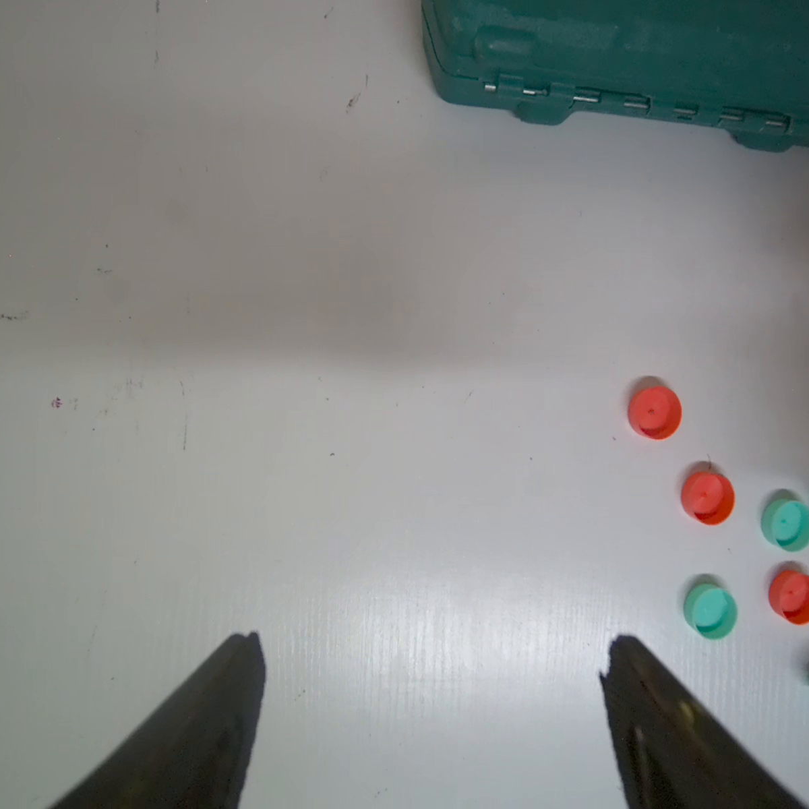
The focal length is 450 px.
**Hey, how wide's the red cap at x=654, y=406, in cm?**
2.8 cm

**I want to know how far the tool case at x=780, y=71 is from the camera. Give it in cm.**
19.8 cm

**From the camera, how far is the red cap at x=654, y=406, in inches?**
9.5 in

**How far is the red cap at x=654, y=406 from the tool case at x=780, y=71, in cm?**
14.9 cm

